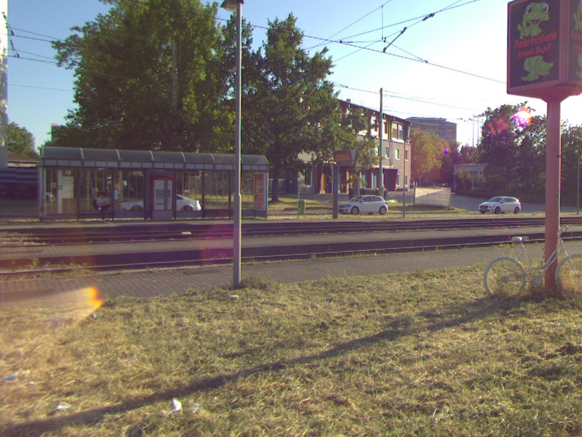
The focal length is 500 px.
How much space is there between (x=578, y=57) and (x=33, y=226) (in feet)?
58.0

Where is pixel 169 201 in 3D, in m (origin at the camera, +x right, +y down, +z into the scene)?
(-5.66, -0.78, 24.30)

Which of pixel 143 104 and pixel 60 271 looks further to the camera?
pixel 143 104

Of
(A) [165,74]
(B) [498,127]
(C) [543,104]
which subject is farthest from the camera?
(B) [498,127]

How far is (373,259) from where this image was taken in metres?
10.9

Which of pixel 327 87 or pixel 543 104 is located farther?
pixel 327 87

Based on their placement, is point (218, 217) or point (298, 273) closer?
point (298, 273)

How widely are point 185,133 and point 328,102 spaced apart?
35.3 ft

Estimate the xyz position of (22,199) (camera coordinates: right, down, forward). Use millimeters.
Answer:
(-16342, -1161, 32755)

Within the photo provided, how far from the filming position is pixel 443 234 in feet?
56.5

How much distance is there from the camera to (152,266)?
9.63 metres

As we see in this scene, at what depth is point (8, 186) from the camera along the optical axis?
3408cm

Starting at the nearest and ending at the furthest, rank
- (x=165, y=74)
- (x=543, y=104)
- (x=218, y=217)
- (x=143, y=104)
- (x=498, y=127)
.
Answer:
1. (x=543, y=104)
2. (x=218, y=217)
3. (x=143, y=104)
4. (x=165, y=74)
5. (x=498, y=127)

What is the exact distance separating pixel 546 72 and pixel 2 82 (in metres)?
52.4

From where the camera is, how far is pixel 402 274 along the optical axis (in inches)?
348

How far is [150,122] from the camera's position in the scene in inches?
1399

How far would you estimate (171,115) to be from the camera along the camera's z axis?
114 ft

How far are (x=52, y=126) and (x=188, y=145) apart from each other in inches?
485

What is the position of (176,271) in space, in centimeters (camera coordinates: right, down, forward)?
(-199, 89, 919)

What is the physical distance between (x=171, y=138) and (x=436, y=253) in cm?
2517

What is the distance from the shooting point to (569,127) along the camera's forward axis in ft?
226

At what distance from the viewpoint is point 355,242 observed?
15.4 metres

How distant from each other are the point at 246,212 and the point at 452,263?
57.7 feet
